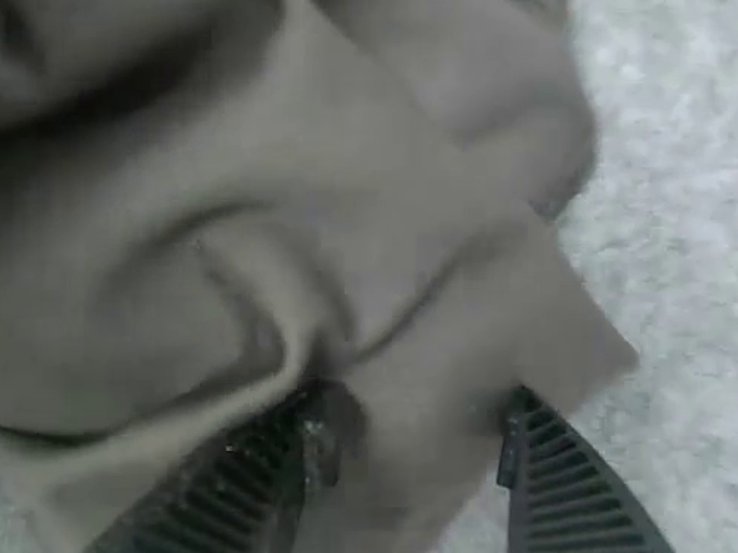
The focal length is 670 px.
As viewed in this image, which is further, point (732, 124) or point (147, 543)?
point (732, 124)

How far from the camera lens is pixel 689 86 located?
16.5cm

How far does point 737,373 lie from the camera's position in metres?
0.17

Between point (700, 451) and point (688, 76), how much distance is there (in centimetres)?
9.5

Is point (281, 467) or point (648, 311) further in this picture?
point (648, 311)

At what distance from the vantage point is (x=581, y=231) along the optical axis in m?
0.16

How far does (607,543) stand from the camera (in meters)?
0.09

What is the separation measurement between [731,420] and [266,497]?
131mm

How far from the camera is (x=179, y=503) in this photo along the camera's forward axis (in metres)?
0.09

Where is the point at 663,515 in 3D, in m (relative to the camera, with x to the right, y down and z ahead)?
(0.077, 0.062, 0.171)

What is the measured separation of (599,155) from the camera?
162mm

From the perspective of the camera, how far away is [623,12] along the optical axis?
0.529 feet

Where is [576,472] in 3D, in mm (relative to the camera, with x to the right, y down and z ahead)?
(32, 30, 102)

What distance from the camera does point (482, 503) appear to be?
0.16 metres

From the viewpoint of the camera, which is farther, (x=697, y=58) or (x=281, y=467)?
(x=697, y=58)

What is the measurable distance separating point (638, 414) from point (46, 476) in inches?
5.38

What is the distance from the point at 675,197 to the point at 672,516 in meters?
0.08
